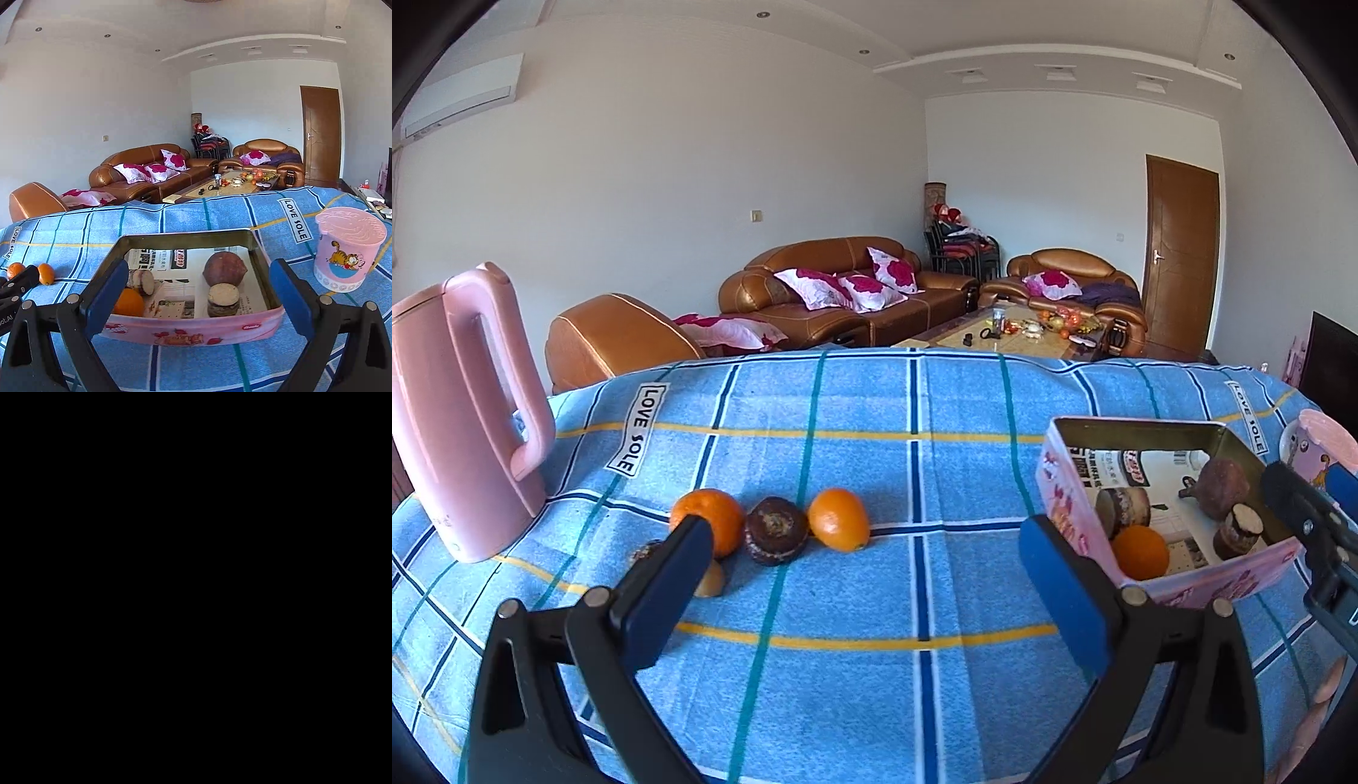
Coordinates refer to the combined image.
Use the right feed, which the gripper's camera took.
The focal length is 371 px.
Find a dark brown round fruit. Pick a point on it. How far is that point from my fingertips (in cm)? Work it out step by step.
Where the fingertips would meet: pixel (863, 509), depth ≈ 13.1 cm
Dark brown round fruit: pixel (776, 529), depth ≈ 20.0 cm
Forward = object depth − fingertip depth = 20.0 − 13.1 = 6.9 cm
Right of the fingertips ≈ -5.0 cm
Down from the fingertips ≈ 3.2 cm
Straight-line distance = √(forward² + right² + down²) = √(6.9² + (-5.0)² + 3.2²) = 9.1 cm
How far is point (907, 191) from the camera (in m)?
3.618
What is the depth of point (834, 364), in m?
0.315
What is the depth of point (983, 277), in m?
3.605
